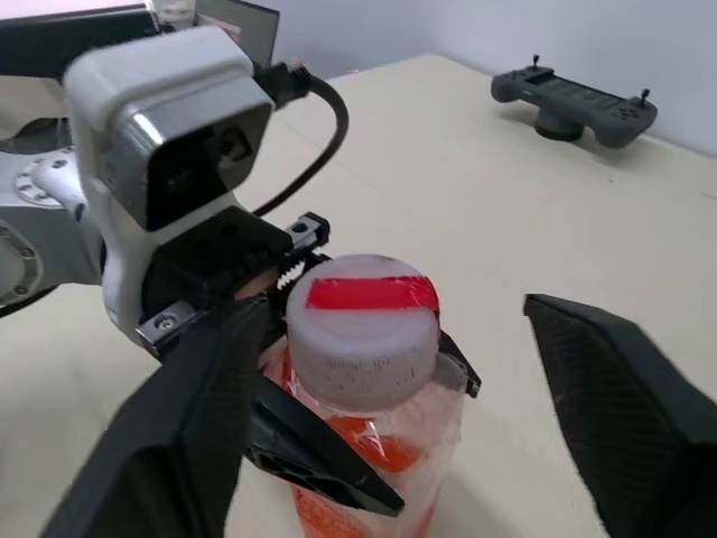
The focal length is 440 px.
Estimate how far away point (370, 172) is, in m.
0.53
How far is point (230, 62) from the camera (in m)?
0.12
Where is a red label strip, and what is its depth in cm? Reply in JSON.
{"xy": [392, 291], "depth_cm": 11.5}
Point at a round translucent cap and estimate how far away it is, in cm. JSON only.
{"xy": [360, 361], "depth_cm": 10.4}
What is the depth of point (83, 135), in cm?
11.3
